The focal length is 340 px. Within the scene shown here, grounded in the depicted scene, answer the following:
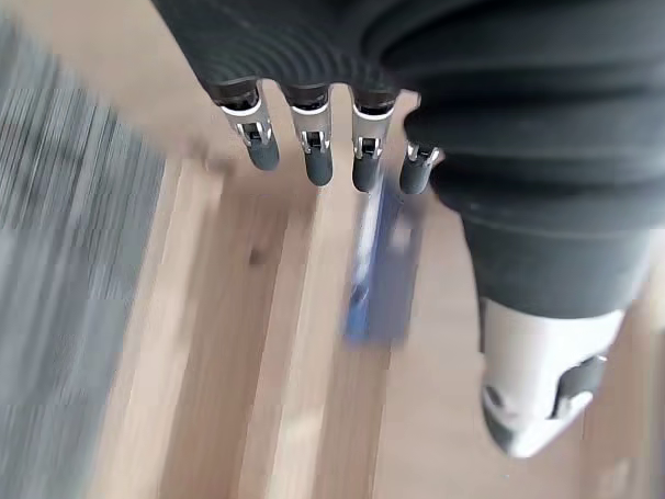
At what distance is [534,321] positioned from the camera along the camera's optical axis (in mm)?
98

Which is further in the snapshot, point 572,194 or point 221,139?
point 221,139

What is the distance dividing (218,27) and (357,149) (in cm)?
10.9

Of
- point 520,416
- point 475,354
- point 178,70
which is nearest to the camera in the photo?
point 520,416

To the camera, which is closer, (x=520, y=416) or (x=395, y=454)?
(x=520, y=416)

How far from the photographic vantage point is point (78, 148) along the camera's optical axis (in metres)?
0.649

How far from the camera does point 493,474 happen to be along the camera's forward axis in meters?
0.588

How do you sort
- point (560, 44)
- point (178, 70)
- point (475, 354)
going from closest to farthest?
point (560, 44), point (178, 70), point (475, 354)

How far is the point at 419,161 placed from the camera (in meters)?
0.156

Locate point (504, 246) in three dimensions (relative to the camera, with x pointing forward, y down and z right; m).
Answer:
(0.083, -0.001, 0.042)

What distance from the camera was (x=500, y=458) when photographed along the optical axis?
586 millimetres

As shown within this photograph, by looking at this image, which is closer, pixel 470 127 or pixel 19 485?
pixel 470 127

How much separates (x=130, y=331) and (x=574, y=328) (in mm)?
751

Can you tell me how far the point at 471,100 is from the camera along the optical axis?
0.065 metres

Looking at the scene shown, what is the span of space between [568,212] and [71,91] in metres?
0.815

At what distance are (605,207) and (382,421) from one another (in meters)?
0.762

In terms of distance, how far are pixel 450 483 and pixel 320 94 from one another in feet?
2.420

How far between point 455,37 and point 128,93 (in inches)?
28.60

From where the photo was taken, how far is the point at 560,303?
90 millimetres

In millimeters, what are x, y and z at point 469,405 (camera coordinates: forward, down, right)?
(642, 302, 264)

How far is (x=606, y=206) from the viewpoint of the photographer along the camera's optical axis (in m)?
0.063

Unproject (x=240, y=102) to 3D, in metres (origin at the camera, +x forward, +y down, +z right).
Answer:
(0.136, -0.056, -0.035)

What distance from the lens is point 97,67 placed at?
593 millimetres
